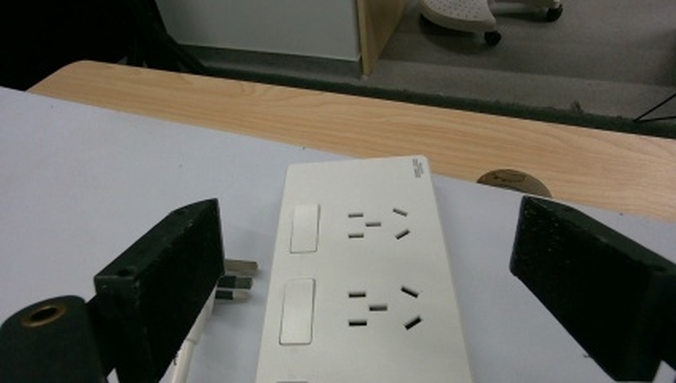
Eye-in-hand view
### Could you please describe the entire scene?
A white panel with sockets and rocker switches rests on a pale surface with a wood-toned border, between two black gripper fingers. A plug with metal prongs lies to its left, partly hidden by a finger. In the background are a grey floor and part of a wheeled chair base.

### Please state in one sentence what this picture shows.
The picture shows a white power strip with switches and sockets on a table, with a plug beside it and the dark fingers of a gripper on either side.

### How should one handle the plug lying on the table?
It should be grasped by its insulated body rather than by its metal prongs.

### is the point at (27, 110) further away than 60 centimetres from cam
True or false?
false

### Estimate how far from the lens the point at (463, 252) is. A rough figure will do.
19 centimetres

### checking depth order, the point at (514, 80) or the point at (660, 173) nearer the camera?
the point at (660, 173)

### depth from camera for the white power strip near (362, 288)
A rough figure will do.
16 centimetres

